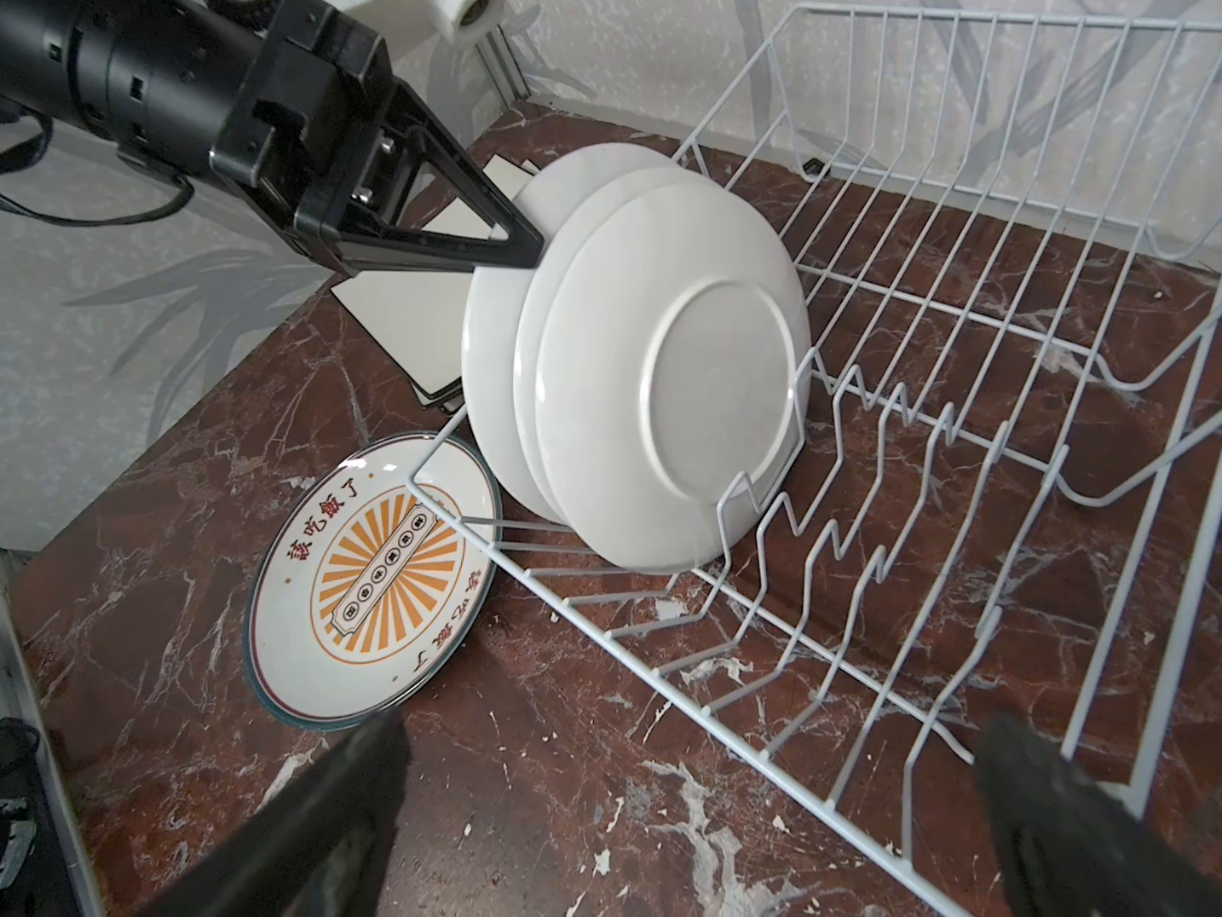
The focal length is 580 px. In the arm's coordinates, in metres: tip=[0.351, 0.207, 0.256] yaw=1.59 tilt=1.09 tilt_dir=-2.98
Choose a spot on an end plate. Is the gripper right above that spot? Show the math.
End plate: pixel (487, 372)
Where the gripper would land: (803, 804)
Gap right in the image ≈ -0.115 m
Gap up in the image ≈ 0.158 m
Image right, in the arm's axes = (cos(yaw), sin(yaw)) = (cos(1.59), sin(1.59)) = (-0.019, 1.000)
Image up, in the arm's axes = (-sin(yaw), cos(yaw)) = (-1.000, -0.019)
Move = gap right × image right + gap up × image up = -0.115 × (-0.019, 1.000) + 0.158 × (-1.000, -0.019) = (-0.156, -0.118) m
New position = tip + move = (0.351, 0.207) + (-0.156, -0.118) = (0.195, 0.089) m
Distance to move = √((-0.156)² + (-0.118)²) = 0.196 m
Lined up (within 0.02 m)? 0.196 ≥ 0.02, so no
